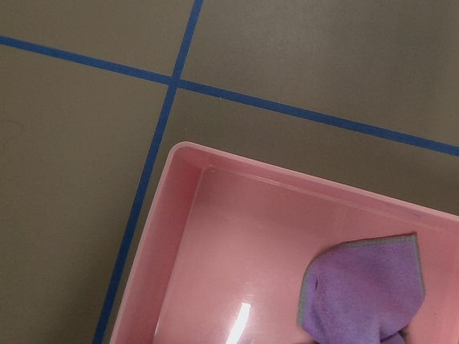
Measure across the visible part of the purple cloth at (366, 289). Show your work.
True span ≈ 12.3 cm
Opposite edges: (302, 289), (424, 289)
Span in pixels = 424 - 302 = 122 px
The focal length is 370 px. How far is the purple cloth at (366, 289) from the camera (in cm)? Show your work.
Distance = focal length * true span / span in pixels = 370 * 12.3 / 122 = 37.3 cm
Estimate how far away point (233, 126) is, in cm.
41.0
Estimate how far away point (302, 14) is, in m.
0.423
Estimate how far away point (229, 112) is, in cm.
41.3
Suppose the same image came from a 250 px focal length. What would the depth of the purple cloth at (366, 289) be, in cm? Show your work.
Distance = focal length * true span / span in pixels = 250 * 12.3 / 122 = 25.2 cm
